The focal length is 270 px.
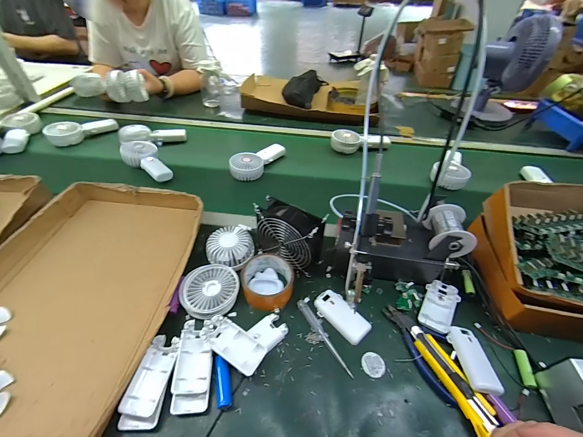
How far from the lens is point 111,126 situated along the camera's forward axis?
0.859m

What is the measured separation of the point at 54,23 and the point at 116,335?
66.89 inches

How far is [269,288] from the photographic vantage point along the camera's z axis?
478 millimetres

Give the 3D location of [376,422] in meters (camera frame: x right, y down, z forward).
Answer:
(0.111, 0.265, 0.352)

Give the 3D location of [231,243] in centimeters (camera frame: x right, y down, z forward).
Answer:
(-11.2, 4.7, 50.1)

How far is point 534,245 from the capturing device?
44.9 cm

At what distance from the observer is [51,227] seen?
1.792 ft

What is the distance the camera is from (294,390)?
1.236 ft

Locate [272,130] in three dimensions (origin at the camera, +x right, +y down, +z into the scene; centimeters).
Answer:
(-6.1, -28.9, 88.6)

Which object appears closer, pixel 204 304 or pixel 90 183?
pixel 204 304

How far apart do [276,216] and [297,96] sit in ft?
2.283

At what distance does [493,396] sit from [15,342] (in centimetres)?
68.7

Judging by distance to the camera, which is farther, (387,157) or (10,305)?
(387,157)

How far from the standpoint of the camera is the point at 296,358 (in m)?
0.406

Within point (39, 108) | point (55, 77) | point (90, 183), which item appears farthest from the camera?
point (55, 77)

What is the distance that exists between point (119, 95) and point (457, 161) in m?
1.007

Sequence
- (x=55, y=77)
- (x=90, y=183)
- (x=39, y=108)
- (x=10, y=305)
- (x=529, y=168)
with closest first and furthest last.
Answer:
(x=10, y=305), (x=90, y=183), (x=529, y=168), (x=39, y=108), (x=55, y=77)

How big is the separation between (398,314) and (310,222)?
0.694ft

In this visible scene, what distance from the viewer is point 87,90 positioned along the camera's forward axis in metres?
0.862

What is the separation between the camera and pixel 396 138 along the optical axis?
89.8cm

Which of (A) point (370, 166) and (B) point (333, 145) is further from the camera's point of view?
(A) point (370, 166)

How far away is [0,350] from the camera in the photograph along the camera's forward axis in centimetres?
39.5

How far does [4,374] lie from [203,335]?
0.271m
